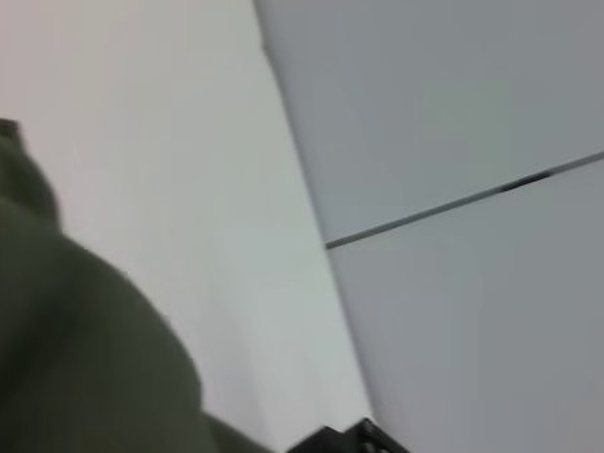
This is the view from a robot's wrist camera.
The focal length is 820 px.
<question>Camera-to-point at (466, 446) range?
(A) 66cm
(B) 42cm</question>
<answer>A</answer>
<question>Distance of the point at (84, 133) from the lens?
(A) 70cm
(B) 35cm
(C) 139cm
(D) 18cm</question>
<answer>B</answer>
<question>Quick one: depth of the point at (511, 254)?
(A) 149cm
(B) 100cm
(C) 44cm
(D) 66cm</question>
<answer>D</answer>
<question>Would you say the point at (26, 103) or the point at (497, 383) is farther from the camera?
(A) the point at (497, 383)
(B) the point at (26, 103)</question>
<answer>A</answer>
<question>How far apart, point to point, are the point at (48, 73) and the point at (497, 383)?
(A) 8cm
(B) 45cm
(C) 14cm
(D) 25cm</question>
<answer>B</answer>
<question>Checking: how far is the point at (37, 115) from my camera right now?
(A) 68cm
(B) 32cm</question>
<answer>B</answer>
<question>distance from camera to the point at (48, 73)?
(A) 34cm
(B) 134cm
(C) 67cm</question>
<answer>A</answer>
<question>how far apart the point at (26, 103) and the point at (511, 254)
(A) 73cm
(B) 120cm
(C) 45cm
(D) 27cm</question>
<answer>C</answer>
